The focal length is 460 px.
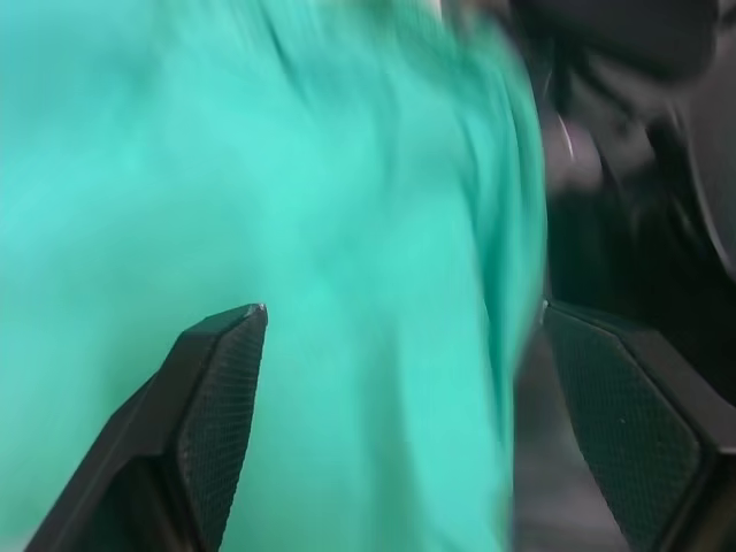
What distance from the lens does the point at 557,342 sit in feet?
0.334

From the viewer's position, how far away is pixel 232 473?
80 mm

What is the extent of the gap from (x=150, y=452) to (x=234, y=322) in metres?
0.032

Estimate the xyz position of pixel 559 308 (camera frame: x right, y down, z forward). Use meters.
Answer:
(0.043, 0.007, 0.101)

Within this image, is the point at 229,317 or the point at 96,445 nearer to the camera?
the point at 96,445

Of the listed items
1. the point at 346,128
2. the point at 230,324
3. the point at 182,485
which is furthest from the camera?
the point at 346,128

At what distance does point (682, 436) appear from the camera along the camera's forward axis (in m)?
0.063

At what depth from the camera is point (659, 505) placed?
0.219ft

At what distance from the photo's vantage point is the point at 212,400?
72 mm

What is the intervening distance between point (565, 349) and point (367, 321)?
80 millimetres

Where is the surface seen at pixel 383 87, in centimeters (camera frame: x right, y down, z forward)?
(0.7, -8.6, 20.4)

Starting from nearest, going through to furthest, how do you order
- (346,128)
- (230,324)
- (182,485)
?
(182,485) < (230,324) < (346,128)

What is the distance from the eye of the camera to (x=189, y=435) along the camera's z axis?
0.064 meters

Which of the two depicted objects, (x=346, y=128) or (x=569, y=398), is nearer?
(x=569, y=398)

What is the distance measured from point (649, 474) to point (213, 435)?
0.223 feet

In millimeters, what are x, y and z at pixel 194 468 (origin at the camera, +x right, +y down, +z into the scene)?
(-25, 28, 65)

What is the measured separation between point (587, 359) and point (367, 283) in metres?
0.096

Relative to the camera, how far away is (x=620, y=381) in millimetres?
76

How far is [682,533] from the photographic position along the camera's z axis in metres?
0.063

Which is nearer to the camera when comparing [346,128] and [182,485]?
[182,485]

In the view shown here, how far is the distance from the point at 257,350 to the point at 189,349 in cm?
2.3

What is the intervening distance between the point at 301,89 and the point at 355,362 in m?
0.117

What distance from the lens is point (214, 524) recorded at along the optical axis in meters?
0.071
